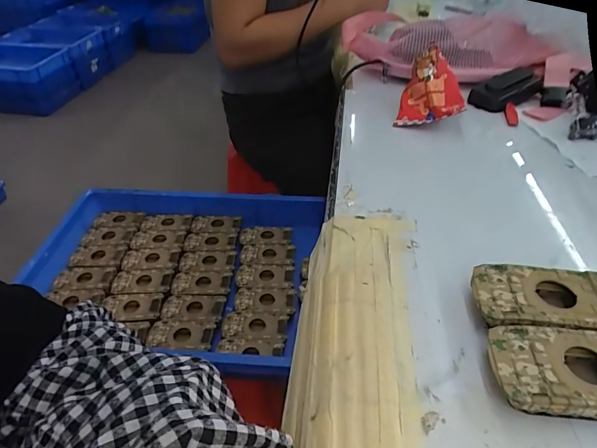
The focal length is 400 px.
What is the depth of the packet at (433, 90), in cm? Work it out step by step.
Opposite edges: (429, 47), (428, 123)
Real span ≈ 9.8 cm
Span in the image = sqrt((429 - 428)^2 + (123 - 47)^2) = 76 px
Depth = focal length * real span / span in the image = 400 * 9.8 / 76 = 51.6 cm
